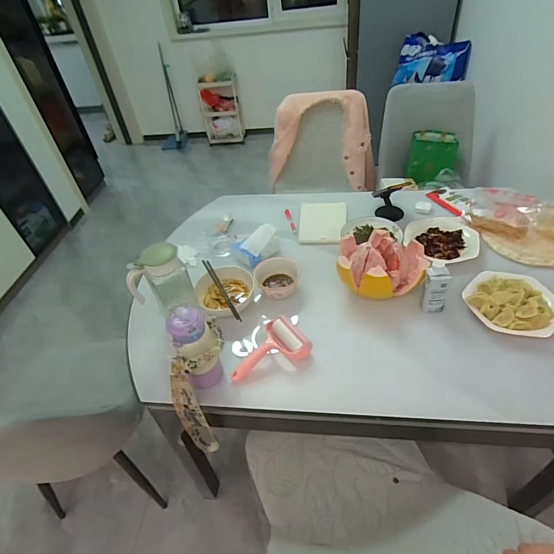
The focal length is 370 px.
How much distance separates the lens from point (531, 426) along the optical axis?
78.4 centimetres

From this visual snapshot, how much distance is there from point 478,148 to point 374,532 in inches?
66.92

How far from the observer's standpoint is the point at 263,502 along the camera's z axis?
88.7cm

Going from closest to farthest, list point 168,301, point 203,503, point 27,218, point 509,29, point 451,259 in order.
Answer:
1. point 168,301
2. point 451,259
3. point 203,503
4. point 509,29
5. point 27,218

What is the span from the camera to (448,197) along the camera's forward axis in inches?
47.40

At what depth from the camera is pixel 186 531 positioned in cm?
122.7

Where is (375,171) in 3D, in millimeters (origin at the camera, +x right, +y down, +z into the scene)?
(478, -513, 1794)

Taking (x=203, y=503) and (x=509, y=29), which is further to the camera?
(x=509, y=29)

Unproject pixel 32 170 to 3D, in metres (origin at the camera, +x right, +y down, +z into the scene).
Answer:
(-1.509, -0.661, 2.283)

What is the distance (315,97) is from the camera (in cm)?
166.3

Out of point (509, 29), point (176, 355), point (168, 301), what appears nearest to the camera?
point (176, 355)

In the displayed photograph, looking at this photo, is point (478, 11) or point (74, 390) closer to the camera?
point (74, 390)

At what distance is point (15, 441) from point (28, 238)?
4.435 feet

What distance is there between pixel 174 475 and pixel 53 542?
446 millimetres

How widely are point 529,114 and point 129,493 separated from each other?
2124 millimetres

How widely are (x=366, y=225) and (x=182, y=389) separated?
2.342ft

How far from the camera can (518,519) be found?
21.50 inches

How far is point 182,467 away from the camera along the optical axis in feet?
4.232

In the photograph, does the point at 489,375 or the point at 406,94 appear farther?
the point at 406,94

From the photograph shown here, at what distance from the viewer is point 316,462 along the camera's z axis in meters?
0.931

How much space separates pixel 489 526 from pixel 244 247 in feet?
2.611

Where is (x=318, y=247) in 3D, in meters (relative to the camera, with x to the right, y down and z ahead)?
(0.125, -0.087, 1.102)

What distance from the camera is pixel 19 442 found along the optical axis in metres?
1.300
